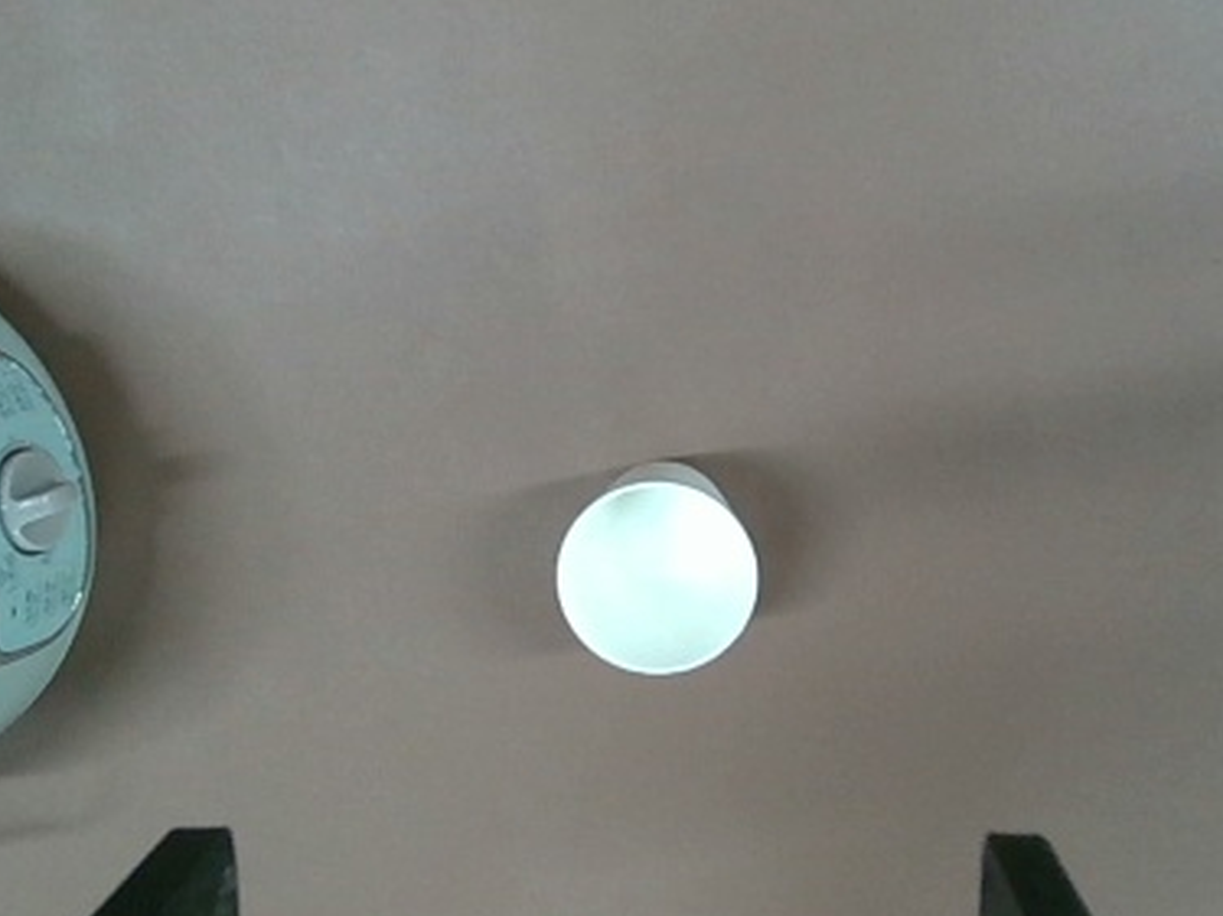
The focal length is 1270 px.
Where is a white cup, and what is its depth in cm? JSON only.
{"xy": [653, 565], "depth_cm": 48.5}
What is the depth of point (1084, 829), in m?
0.593
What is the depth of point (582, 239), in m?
0.544
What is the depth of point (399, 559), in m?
0.571
